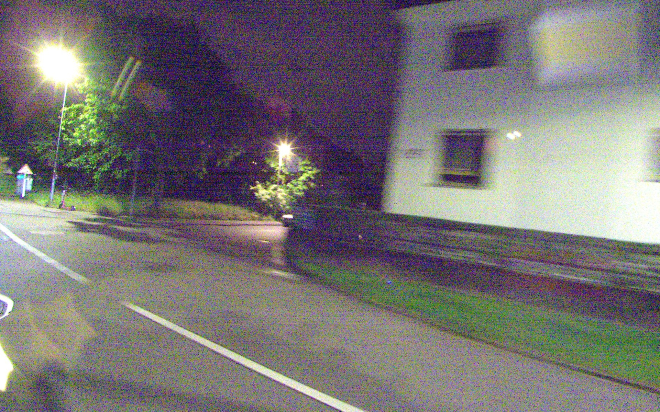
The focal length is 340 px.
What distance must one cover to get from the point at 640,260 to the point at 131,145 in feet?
83.3

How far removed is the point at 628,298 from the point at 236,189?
111ft

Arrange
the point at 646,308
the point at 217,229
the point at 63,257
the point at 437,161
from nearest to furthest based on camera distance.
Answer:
the point at 646,308, the point at 63,257, the point at 437,161, the point at 217,229

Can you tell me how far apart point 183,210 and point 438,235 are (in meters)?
19.9

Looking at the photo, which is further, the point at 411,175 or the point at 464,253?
the point at 411,175

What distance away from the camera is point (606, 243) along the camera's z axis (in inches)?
238

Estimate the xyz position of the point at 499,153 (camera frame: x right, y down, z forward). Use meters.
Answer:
(4.09, -1.45, 8.26)

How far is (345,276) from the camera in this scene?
289 inches

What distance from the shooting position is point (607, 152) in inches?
290

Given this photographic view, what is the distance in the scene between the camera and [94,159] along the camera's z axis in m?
23.7

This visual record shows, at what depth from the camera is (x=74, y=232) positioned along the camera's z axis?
36.6 ft

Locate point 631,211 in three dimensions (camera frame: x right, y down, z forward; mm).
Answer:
(6296, -74, 7105)

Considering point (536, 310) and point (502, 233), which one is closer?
point (536, 310)

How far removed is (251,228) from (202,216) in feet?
12.8

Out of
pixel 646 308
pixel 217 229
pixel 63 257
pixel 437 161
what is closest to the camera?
pixel 646 308

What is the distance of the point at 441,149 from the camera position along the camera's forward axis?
9.19 meters

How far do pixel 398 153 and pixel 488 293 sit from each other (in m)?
4.29

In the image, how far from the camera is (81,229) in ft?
39.8

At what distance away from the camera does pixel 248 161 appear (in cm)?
3583

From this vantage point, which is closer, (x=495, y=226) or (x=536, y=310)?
(x=536, y=310)

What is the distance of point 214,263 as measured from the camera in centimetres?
835

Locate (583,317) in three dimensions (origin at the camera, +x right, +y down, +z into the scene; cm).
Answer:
(450, 177, 607)

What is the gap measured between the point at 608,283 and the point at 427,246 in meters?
3.29
